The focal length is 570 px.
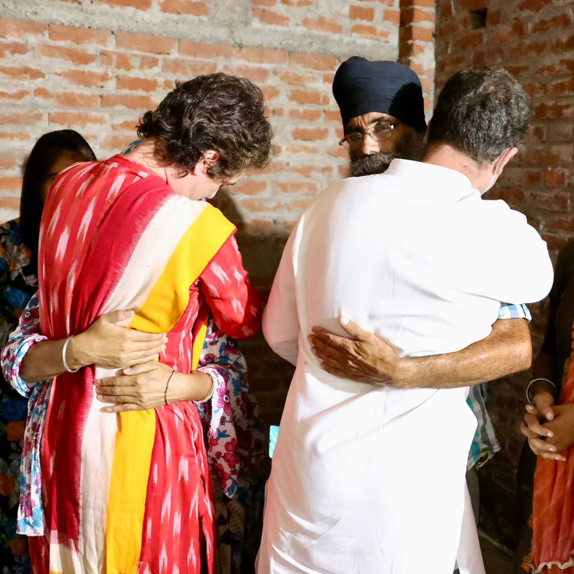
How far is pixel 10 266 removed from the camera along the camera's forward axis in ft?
6.42

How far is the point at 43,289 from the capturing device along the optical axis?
1.51m

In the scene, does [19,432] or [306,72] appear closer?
[19,432]

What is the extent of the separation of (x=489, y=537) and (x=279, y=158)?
2079 millimetres

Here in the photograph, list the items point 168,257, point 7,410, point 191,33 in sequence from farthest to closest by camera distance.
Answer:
1. point 191,33
2. point 7,410
3. point 168,257

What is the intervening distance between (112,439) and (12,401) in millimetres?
736

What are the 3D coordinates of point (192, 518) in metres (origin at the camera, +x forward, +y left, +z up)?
(1.56, 0.26, -0.63)

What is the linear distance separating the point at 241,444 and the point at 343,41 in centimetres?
192

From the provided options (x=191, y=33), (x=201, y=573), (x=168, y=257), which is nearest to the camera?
(x=168, y=257)

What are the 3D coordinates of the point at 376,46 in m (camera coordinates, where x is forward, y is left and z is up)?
(2.79, -0.44, 1.17)

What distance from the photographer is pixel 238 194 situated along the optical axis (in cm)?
261

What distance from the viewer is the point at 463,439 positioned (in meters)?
1.40

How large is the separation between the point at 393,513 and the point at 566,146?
1.60 meters

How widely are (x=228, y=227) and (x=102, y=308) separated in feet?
1.22

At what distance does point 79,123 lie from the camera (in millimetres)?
2299

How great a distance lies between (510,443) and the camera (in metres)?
2.61

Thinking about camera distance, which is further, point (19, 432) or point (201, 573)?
point (19, 432)

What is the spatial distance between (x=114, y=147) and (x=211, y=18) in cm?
69

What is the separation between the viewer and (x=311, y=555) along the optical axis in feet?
4.56

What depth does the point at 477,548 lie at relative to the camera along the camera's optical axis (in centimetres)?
162

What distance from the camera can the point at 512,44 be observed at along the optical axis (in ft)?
7.93

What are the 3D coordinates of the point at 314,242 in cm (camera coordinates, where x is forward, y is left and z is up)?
(133, -6, 10)
